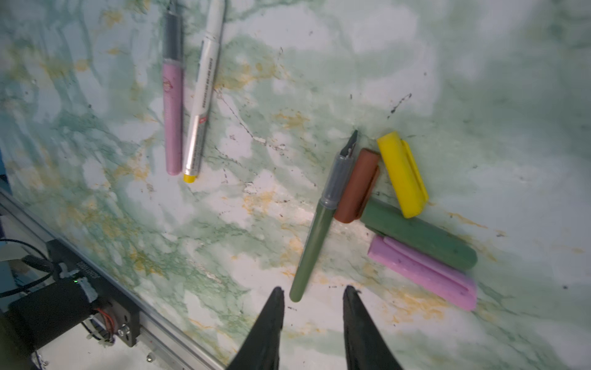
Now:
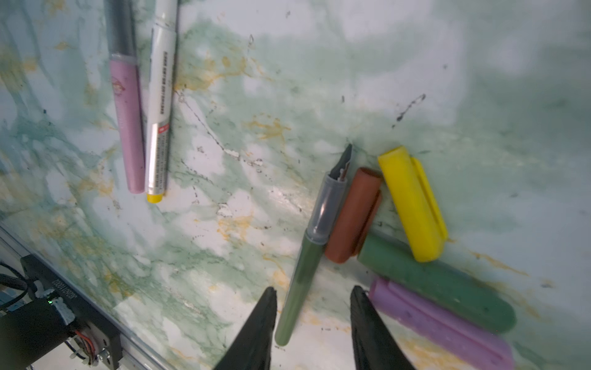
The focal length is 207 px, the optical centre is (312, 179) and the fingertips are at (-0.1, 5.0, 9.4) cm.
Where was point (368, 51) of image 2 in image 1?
[370, 61]
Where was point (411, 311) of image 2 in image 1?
[401, 258]
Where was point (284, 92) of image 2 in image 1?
[305, 91]
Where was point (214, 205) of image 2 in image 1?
[241, 184]
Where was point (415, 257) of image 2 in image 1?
[404, 215]
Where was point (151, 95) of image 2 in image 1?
[196, 92]
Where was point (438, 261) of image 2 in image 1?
[422, 220]
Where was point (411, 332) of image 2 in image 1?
[401, 277]
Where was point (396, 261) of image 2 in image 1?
[389, 219]
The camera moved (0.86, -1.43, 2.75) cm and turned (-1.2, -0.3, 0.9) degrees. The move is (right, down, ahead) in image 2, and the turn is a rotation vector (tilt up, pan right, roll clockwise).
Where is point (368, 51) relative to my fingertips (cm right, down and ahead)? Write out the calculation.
Same point in image 1: (370, 61)
Lens distortion: small
Without the rotation = (370, 61) rotated by (1.2, 0.3, -0.9) degrees = (370, 54)
Disparity in y = 54 - 51 = 3 px, too small to triangulate
Estimated depth ~ 7.8 cm
Right of the camera ~ 2.1 cm
Down from the camera ~ -4.5 cm
From the fingertips = (right, down, depth) - fingertips = (2.1, -4.5, 7.8) - (-0.1, 5.0, 9.4) = (2.2, -9.5, -1.6) cm
Between the fingers? no
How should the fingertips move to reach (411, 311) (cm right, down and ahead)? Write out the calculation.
Same point in image 1: (401, 258)
Lens distortion: small
Without the rotation = (401, 258) rotated by (1.2, 0.3, -0.9) degrees = (403, 252)
Disparity in y = 252 - 311 = -59 px
Pixels from centre = 252 - 179 = 73 px
Depth = (focal length * move down - pixels from centre * move ahead) / disparity = (207 * (-1.43) - 73 * 2.75) / (-59) = (-296.01 - 200.75) / (-59) = -496.76 / (-59) = 8.4 cm
Right of the camera ~ 4.0 cm
Down from the camera ~ 5.0 cm
From the fingertips = (right, down, depth) - fingertips = (4.0, 5.0, 8.4) - (-0.1, 5.0, 9.4) = (4.1, 0.0, -1.0) cm
Between the fingers? maybe
